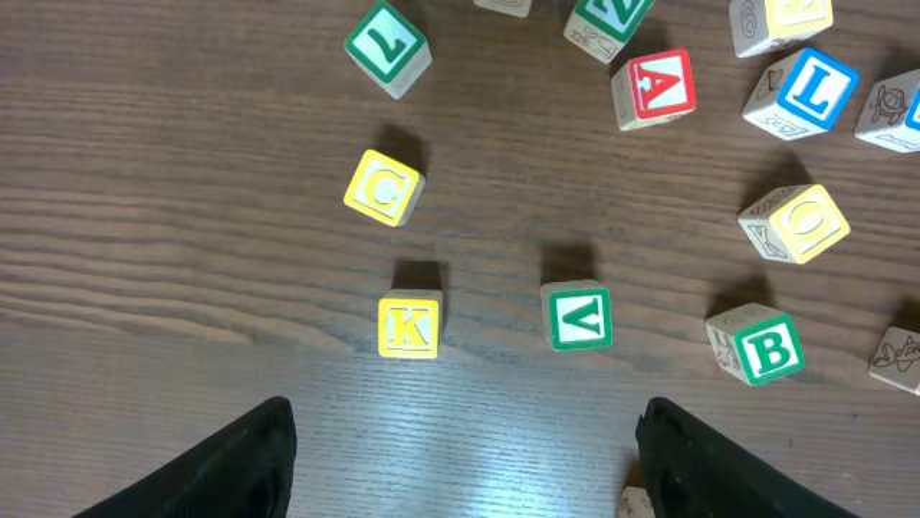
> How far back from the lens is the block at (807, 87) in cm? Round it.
22 cm
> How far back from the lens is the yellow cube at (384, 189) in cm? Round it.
23 cm
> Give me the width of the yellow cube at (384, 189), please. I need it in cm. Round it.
3 cm
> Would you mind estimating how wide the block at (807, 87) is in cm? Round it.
4 cm
